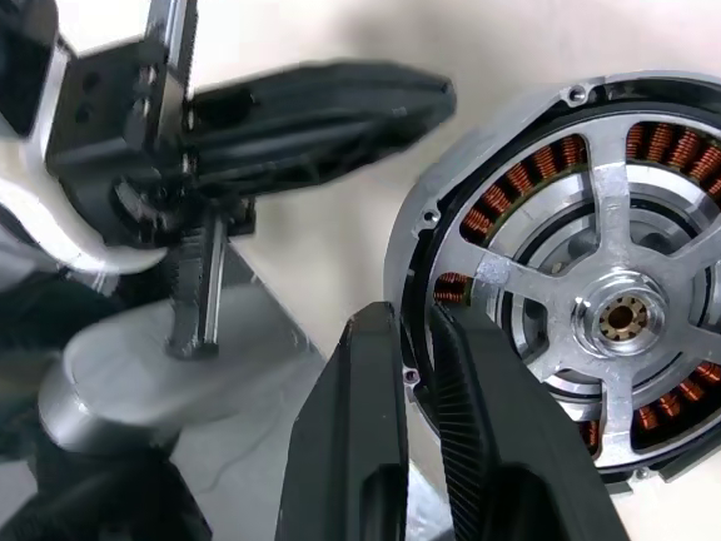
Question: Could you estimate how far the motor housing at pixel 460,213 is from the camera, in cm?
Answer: 9.6 cm

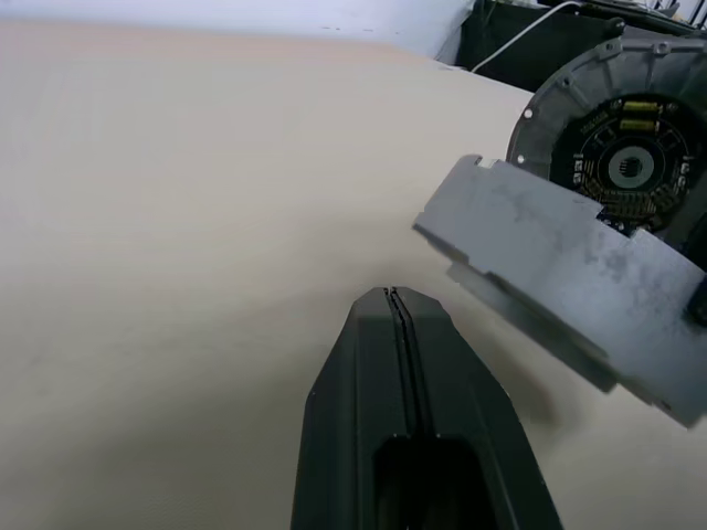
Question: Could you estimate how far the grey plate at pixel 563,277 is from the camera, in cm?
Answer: 9.6 cm

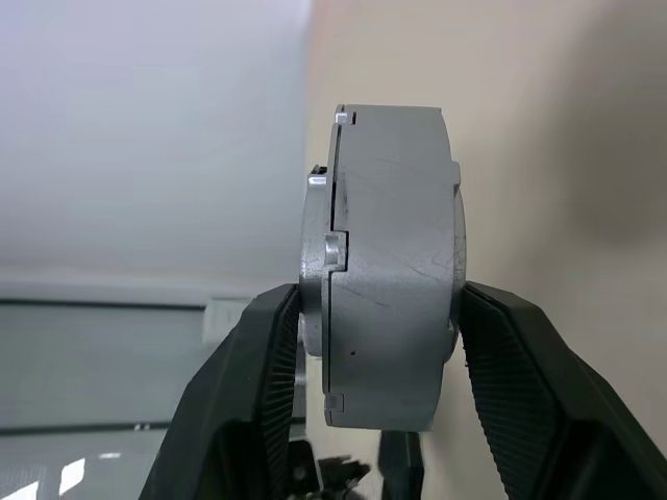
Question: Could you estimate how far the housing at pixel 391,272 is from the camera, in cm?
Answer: 8.7 cm

